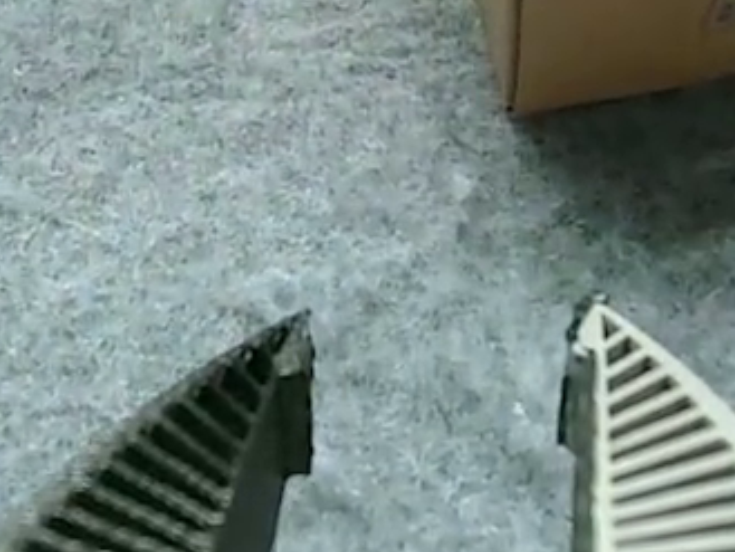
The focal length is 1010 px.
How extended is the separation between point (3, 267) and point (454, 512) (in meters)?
0.095

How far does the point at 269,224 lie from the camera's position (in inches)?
7.39

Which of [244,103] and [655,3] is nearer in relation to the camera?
[655,3]

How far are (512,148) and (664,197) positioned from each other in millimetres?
29

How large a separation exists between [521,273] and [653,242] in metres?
0.024

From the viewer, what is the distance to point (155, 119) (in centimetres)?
19.9

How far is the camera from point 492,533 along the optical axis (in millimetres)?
165

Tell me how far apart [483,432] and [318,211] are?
0.050 metres

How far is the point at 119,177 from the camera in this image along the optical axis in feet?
0.639

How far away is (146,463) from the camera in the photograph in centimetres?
10.2

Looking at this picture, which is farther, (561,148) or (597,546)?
(561,148)

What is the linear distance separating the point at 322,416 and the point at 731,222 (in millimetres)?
79

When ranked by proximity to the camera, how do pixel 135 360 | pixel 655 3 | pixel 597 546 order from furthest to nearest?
pixel 135 360, pixel 655 3, pixel 597 546

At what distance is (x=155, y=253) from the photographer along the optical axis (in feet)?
0.618

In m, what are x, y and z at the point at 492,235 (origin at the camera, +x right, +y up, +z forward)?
(0.023, 0.007, 0.182)

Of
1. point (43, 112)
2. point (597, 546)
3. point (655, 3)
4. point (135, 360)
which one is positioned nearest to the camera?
point (597, 546)

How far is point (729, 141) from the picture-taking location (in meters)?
0.183

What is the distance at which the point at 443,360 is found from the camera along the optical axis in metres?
0.175

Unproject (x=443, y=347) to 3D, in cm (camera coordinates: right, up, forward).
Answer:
(1.3, -1.2, 17.6)

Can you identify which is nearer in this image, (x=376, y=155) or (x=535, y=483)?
(x=535, y=483)

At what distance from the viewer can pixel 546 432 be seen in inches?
6.67

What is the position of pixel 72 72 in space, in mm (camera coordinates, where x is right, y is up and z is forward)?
(-61, 42, 205)

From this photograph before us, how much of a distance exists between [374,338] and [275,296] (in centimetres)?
2.0
